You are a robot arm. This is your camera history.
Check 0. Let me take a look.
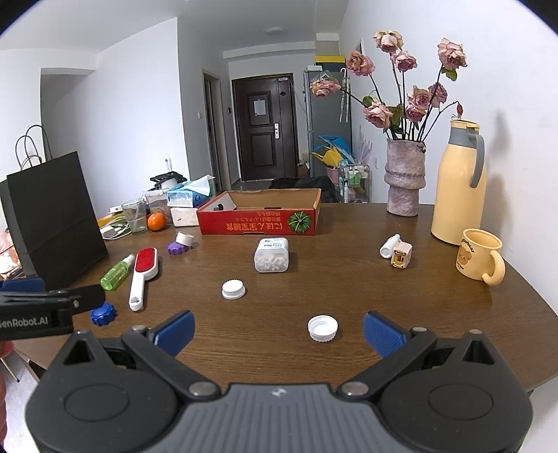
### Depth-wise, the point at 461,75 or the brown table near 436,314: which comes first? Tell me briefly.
Looks like the brown table near 436,314.

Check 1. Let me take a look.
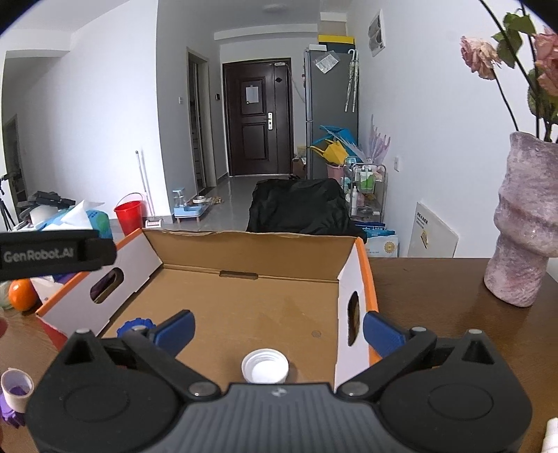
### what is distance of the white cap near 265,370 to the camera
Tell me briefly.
22.0 centimetres or so.

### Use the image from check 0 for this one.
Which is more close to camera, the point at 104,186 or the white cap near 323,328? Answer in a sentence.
I'd say the white cap near 323,328.

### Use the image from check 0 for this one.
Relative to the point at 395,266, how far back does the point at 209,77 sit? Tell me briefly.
by 279.3 centimetres

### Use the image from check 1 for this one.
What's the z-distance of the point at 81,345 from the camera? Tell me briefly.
Roughly 6.5 centimetres from the viewpoint.

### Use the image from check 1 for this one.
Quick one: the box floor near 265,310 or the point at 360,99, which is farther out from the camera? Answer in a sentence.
My answer is the point at 360,99.

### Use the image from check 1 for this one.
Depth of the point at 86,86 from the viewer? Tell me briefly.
Looks like 180.5 centimetres.

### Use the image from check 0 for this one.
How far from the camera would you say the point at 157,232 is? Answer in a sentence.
The camera is 77.0 centimetres from the point at 157,232.

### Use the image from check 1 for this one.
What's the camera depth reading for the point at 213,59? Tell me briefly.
322.4 centimetres from the camera.

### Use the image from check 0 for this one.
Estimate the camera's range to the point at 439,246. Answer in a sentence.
Its depth is about 55.2 centimetres.

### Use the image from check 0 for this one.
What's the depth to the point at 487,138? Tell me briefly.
Estimated at 53.6 centimetres.

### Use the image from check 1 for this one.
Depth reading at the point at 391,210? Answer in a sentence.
It's roughly 158.9 centimetres from the lens.

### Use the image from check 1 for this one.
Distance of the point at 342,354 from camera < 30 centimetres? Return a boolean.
True

